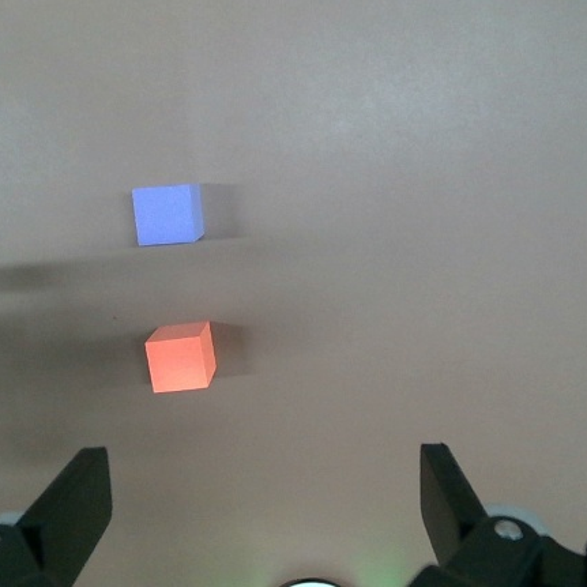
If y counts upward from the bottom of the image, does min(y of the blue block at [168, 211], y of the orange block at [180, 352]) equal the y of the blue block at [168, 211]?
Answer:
no
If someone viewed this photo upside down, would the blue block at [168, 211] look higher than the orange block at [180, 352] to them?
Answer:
no
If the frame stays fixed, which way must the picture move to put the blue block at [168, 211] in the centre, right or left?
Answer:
right
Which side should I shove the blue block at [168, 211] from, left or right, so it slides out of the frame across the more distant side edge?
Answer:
left
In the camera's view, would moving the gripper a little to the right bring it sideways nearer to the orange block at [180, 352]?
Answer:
no
